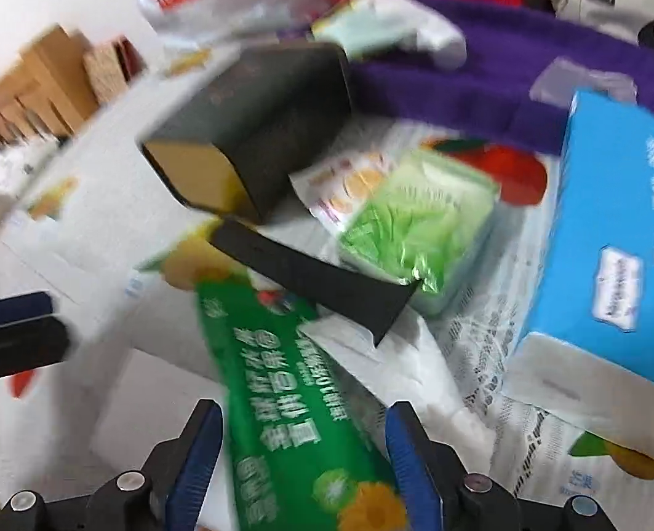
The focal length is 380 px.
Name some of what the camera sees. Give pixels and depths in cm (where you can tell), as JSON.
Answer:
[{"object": "blue tissue pack", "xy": [641, 263]}, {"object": "small green tissue pack", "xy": [420, 214], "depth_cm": 15.8}, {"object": "long green packet", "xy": [297, 416], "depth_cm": 11.0}]

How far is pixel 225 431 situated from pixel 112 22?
93.2 cm

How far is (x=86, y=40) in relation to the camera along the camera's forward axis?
69.1cm

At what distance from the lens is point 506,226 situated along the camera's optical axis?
0.182m

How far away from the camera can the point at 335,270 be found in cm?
17.4

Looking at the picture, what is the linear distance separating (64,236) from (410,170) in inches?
11.01

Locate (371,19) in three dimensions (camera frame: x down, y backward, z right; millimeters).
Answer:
(-201, -259, 39)

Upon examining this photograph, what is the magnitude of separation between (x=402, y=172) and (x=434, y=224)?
4.0 cm

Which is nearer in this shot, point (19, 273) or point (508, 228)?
point (508, 228)

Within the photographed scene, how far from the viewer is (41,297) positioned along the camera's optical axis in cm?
16.5

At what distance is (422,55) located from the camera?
0.257 metres

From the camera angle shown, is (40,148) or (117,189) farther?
(40,148)

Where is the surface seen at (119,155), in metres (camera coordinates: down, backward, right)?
(-0.114, -0.323, -0.200)

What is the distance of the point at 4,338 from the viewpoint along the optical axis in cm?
9.7

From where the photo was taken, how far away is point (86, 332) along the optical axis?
20.0cm

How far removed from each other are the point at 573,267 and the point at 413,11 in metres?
0.269

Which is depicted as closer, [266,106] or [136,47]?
[266,106]

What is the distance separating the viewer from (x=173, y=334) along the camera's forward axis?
184 mm
